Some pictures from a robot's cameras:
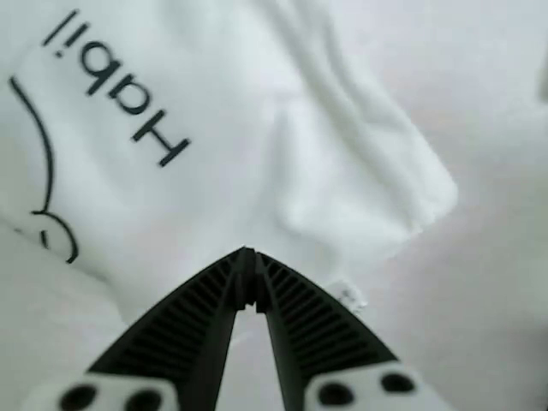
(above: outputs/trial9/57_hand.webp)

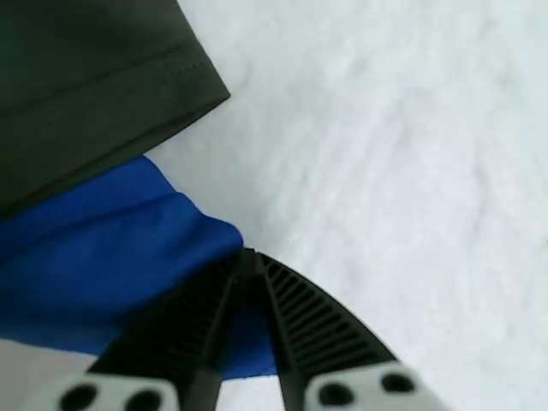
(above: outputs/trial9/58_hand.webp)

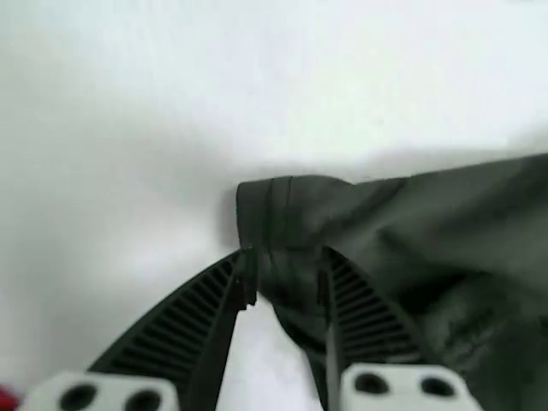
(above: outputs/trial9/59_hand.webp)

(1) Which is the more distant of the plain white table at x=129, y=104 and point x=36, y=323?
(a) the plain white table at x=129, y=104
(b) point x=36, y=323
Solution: b
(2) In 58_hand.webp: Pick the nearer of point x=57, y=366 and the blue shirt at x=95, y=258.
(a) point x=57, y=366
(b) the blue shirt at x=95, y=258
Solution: b
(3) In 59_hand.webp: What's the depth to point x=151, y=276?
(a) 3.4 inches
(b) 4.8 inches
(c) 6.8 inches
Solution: c
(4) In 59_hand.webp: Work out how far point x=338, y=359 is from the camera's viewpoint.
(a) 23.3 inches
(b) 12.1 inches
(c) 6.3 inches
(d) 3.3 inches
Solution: d
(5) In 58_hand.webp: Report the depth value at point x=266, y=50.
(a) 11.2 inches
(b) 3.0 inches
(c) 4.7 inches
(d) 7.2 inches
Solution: c
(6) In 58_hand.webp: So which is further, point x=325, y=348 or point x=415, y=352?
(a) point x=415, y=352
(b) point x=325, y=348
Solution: a
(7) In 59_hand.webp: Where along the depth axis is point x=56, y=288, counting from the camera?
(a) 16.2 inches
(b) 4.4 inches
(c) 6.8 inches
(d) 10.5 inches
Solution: c
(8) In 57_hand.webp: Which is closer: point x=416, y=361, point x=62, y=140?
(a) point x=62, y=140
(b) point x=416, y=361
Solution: a
